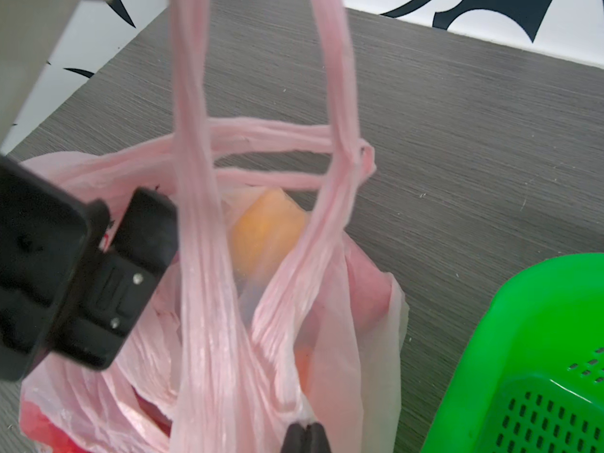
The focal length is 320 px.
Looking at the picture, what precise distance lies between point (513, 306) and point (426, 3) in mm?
411

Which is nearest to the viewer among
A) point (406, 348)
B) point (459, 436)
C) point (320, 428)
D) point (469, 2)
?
point (320, 428)

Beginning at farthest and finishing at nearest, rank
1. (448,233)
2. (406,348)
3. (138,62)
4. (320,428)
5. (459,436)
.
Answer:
(138,62) > (448,233) > (406,348) > (459,436) > (320,428)

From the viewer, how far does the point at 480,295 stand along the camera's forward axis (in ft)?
0.798

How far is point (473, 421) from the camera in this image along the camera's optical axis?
12.7 cm

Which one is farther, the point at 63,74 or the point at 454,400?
the point at 63,74

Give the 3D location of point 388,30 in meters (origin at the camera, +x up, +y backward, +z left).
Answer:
(0.227, -0.423, -0.109)

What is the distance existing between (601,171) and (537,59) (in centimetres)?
14.5

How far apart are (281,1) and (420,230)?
40.3 centimetres

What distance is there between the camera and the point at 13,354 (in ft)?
0.296

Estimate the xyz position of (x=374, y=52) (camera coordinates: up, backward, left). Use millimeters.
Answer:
(194, -409, -89)

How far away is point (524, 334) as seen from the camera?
6.14 inches

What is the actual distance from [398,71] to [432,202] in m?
0.175

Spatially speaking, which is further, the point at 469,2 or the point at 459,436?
the point at 469,2

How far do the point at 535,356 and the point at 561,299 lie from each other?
6.2 cm

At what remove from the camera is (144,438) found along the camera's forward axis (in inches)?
5.20

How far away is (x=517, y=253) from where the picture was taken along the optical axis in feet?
0.835

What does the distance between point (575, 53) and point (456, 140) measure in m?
0.190

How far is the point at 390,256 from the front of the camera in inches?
10.72

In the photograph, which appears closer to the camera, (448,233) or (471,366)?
(471,366)

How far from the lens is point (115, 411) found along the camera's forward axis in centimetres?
13.5

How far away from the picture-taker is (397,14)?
455 mm

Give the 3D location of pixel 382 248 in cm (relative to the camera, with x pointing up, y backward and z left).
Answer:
(-1.9, -27.8, -7.0)
